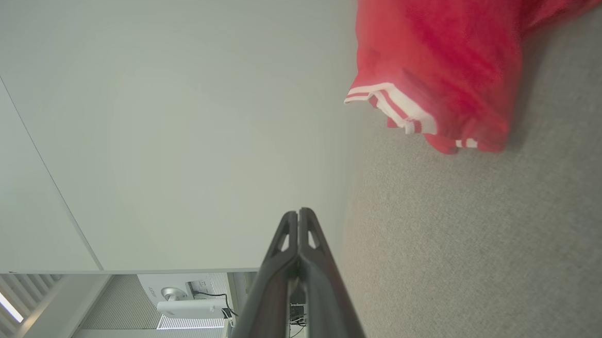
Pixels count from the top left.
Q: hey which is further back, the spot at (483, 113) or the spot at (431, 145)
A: The spot at (431, 145).
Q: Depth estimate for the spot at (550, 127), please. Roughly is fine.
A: ~12 centimeters.
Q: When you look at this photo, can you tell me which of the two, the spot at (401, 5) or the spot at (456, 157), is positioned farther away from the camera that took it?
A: The spot at (456, 157).
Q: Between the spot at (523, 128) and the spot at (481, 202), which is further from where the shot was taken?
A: The spot at (481, 202).
